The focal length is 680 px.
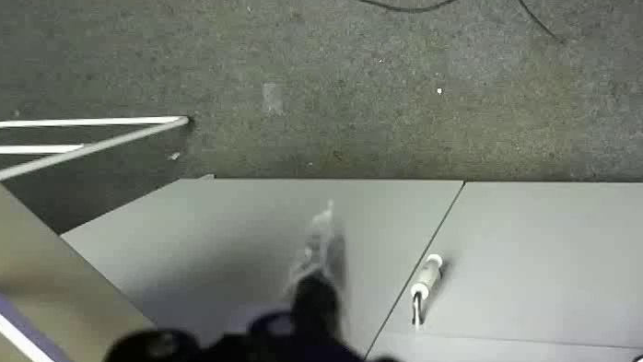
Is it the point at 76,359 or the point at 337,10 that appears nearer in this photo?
the point at 76,359

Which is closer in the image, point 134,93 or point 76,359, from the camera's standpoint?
point 76,359

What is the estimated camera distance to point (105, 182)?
178.8 centimetres

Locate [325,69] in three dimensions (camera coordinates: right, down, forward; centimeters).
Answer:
(1.2, -24.6, 151.1)

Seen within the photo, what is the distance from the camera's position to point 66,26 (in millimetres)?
1721

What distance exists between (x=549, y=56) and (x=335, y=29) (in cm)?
45.7

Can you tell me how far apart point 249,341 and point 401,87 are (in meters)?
1.377

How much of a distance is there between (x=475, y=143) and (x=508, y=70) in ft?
0.549

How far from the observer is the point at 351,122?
4.980ft

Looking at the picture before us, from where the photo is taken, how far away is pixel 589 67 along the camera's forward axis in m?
1.314

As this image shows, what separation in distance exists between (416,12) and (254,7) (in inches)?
14.51

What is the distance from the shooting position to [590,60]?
1311 mm

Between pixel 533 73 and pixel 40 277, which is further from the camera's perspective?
pixel 533 73

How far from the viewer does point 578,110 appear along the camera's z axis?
4.400 feet

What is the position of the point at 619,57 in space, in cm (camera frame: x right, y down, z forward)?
(58.5, -24.3, 129.0)

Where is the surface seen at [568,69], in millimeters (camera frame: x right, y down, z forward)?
(497, -225, 1328)

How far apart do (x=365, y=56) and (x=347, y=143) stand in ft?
0.647

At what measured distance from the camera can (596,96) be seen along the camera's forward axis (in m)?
1.322

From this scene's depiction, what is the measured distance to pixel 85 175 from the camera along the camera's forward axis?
1.803 meters

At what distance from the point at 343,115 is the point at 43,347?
1.233 metres

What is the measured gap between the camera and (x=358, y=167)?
5.041 ft
